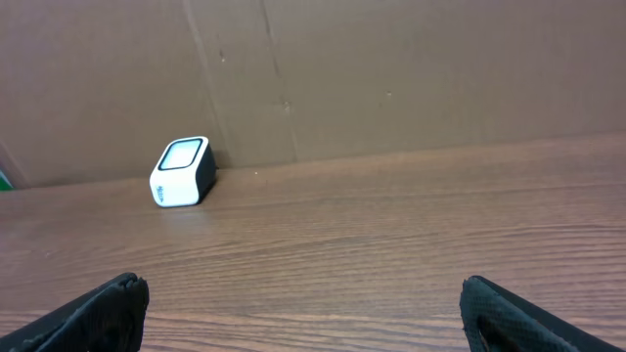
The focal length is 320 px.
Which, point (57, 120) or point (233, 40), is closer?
point (233, 40)

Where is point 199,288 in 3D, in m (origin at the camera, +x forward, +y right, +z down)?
(0.371, -0.131, 0.134)

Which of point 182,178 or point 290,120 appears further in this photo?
point 290,120

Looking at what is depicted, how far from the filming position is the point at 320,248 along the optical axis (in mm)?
399

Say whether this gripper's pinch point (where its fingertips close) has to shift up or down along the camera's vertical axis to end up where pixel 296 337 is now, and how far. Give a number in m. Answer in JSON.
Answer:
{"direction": "down", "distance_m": 0.115}

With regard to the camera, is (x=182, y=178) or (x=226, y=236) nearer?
(x=226, y=236)

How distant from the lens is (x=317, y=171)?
23.71 inches

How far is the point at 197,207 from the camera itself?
55.6cm

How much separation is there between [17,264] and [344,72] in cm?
61.9

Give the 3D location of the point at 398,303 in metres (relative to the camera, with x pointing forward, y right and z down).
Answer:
(0.304, 0.085, 0.124)

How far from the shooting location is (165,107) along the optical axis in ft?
2.179

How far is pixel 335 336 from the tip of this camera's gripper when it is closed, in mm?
222

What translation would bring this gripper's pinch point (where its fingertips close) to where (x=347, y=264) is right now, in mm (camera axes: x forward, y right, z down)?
(270, 43, 68)

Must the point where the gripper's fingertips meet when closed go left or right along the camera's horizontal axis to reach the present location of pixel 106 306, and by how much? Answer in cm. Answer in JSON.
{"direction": "left", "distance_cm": 4.8}

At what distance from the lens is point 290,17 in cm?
54.2

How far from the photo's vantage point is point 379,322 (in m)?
0.290

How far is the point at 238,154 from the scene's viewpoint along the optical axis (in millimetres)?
682

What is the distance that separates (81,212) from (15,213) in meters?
0.197

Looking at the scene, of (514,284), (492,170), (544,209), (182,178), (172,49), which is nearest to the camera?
(514,284)

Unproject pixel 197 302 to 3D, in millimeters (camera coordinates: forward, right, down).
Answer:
(352, -126, 143)

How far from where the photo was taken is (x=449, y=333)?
26.8 centimetres

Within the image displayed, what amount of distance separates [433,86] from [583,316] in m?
0.401

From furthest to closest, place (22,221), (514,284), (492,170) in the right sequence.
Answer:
1. (22,221)
2. (492,170)
3. (514,284)

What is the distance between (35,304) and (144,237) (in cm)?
14.7

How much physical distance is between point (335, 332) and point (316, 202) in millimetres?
236

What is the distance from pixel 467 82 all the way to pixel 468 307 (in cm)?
54.1

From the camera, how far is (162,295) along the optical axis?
0.372 metres
